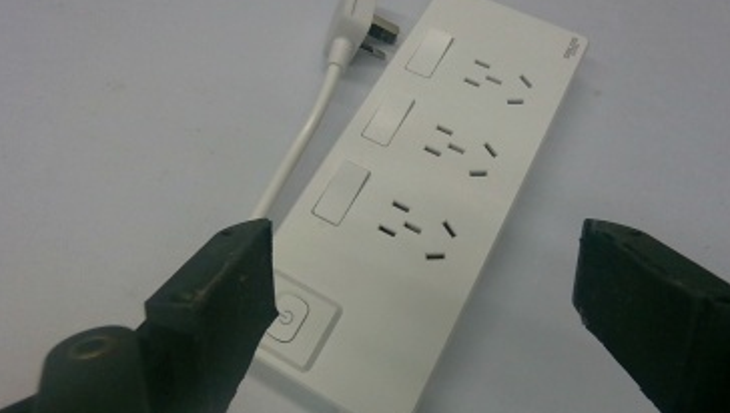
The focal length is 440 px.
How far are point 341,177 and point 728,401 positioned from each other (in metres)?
0.15

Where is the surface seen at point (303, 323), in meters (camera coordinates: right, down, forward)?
(-0.024, 0.047, 0.173)

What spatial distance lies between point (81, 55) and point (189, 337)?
265mm

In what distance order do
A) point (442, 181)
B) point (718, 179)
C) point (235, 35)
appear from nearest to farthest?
point (442, 181)
point (718, 179)
point (235, 35)

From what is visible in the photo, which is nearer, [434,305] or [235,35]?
[434,305]

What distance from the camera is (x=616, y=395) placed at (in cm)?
18.0

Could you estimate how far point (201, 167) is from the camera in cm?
23.2

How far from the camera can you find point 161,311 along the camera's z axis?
2.62 inches

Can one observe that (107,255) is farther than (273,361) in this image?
Yes

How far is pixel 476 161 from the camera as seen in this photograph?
0.20 meters

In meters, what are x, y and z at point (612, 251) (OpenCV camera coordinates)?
(0.049, 0.009, 0.084)

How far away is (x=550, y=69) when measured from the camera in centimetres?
21.4

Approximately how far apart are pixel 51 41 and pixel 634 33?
1.139ft

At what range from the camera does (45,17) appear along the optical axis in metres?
0.28

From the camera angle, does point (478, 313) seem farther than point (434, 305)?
Yes

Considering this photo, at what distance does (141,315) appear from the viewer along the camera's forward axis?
0.20 metres

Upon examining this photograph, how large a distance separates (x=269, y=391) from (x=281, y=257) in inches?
2.33

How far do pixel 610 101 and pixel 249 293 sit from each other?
0.23m

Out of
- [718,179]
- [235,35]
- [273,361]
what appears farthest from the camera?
[235,35]

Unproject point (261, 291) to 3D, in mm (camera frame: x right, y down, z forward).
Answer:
(-21, 18, 90)

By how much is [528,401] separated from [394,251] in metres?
0.09

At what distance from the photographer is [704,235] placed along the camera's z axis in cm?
20.5

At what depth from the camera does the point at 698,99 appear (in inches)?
9.20
